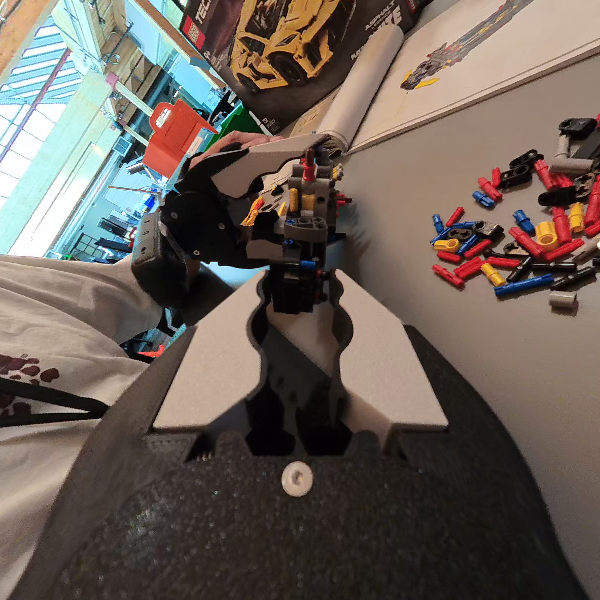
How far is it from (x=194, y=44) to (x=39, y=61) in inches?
258.25

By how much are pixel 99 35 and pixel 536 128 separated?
7.521 m

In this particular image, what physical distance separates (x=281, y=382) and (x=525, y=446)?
14.7cm

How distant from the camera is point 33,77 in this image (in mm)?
4367

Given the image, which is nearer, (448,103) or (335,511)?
(335,511)

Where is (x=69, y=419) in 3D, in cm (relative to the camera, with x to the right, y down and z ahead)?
(-20.4, 10.5, 23.2)

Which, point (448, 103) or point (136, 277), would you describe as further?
point (448, 103)

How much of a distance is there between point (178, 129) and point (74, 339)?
1439 millimetres

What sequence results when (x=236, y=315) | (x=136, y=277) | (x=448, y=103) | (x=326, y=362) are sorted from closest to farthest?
(x=236, y=315), (x=136, y=277), (x=326, y=362), (x=448, y=103)

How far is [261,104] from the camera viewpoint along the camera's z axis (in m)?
0.597

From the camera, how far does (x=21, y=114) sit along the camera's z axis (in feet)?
14.443

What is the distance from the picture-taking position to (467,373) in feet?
0.449

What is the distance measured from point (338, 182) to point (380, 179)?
7.3cm

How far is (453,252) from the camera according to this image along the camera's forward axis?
171 millimetres

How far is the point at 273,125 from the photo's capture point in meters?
0.638

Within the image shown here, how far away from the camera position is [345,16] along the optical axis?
390mm

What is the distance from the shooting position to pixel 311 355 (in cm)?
22.5

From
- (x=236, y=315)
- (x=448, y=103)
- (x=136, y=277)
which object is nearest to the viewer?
(x=236, y=315)

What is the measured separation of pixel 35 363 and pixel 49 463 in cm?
10.6

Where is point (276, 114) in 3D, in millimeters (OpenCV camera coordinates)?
(-55, -432, 604)

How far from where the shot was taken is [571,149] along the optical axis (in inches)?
5.82

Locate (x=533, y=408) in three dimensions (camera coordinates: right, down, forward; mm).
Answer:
(102, 48, 113)

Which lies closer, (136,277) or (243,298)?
(243,298)
